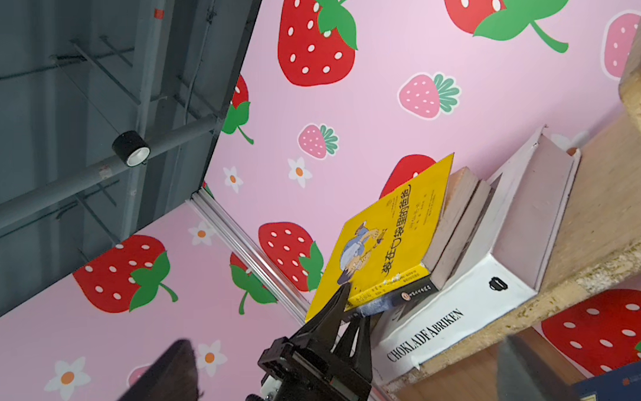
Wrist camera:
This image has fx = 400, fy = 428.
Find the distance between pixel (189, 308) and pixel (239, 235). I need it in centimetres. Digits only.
18.9
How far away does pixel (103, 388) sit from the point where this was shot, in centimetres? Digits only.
77.1
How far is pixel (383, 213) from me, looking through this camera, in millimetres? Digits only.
467
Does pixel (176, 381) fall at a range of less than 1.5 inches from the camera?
No.
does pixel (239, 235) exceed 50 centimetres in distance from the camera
Yes.
